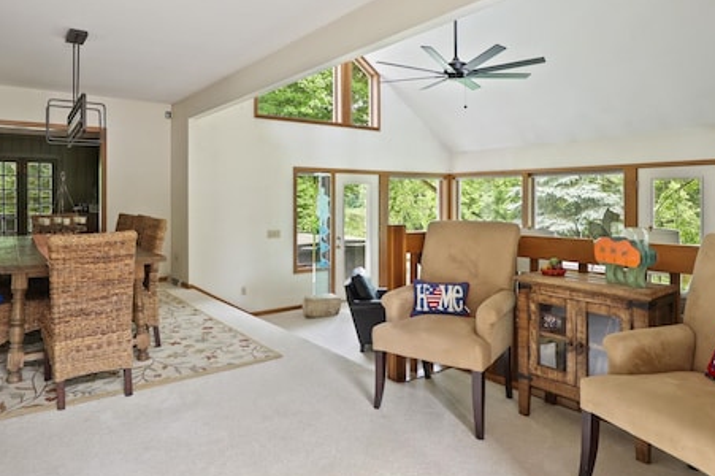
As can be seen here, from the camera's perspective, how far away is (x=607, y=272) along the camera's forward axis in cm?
257

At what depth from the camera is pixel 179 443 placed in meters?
2.42

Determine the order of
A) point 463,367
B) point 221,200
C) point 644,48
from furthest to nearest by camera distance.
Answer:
point 221,200
point 644,48
point 463,367

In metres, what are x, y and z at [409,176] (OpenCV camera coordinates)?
(0.84, -1.01, 8.36)

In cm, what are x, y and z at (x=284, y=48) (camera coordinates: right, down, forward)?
(-62, -160, 417)

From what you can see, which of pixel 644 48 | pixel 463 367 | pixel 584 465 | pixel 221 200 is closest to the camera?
pixel 584 465

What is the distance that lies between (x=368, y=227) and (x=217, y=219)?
250cm

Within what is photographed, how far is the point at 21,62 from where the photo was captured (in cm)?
443

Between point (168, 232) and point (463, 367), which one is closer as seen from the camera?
point (463, 367)

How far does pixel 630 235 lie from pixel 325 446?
5.70 feet

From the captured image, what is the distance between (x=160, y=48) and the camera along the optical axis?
161 inches

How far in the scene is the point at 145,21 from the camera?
3.48 metres

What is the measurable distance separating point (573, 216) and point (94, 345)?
634cm

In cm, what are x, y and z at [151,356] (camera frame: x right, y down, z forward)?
(-147, 83, 361)

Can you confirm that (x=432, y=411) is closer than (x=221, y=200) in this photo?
Yes

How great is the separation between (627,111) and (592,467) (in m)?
5.20

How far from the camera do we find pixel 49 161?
856cm

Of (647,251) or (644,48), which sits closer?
(647,251)

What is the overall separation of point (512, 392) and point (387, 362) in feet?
2.53

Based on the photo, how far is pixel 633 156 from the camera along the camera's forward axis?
255 inches

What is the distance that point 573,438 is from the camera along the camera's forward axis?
256 cm

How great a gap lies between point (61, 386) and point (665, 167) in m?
6.46

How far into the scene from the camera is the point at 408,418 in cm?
275
